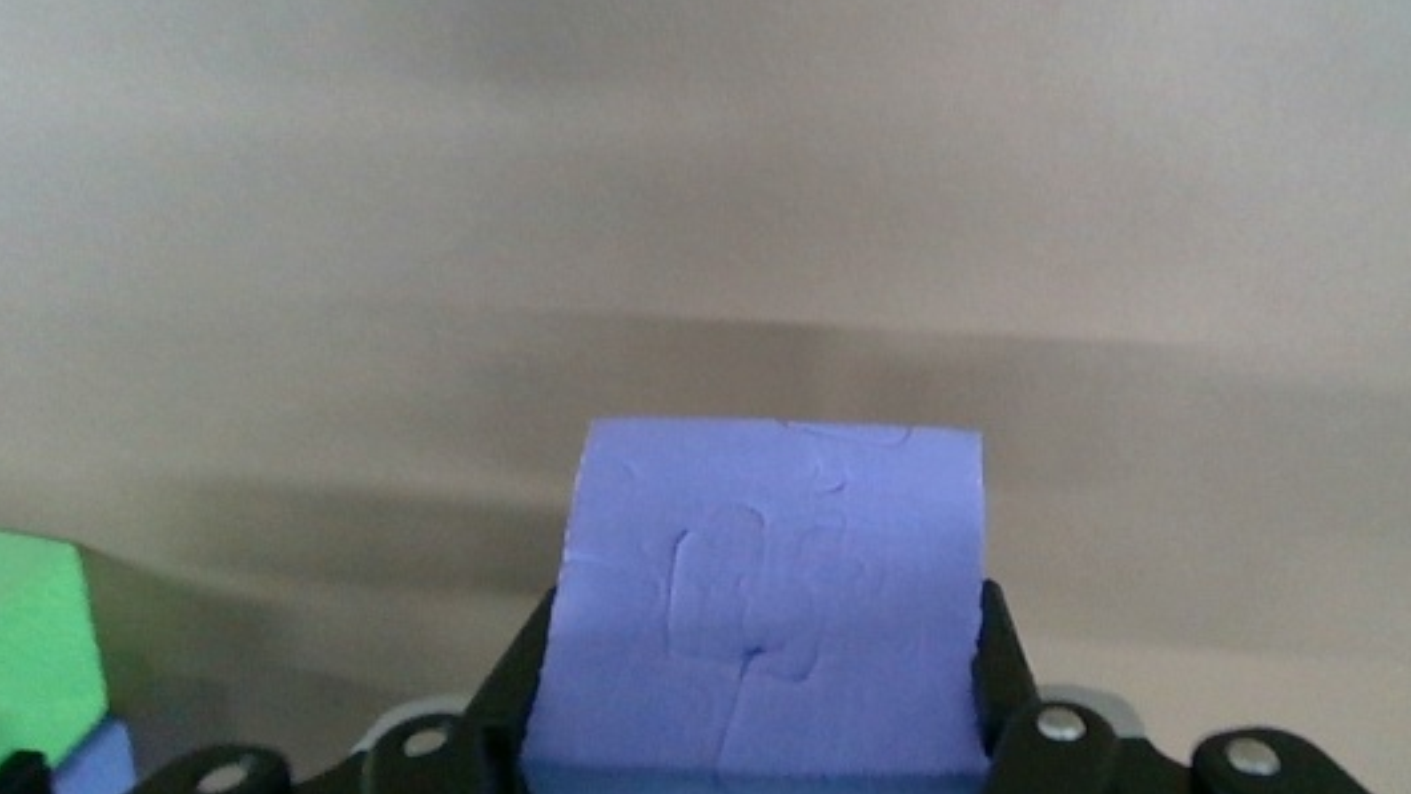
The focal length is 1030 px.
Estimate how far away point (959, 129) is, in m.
0.209
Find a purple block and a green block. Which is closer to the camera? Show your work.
Purple block: pixel (768, 603), depth: about 13.3 cm
Green block: pixel (46, 696), depth: about 27.3 cm
Depths: 13.3 < 27.3
Answer: purple block
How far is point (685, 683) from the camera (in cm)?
12.4
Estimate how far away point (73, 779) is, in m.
0.285
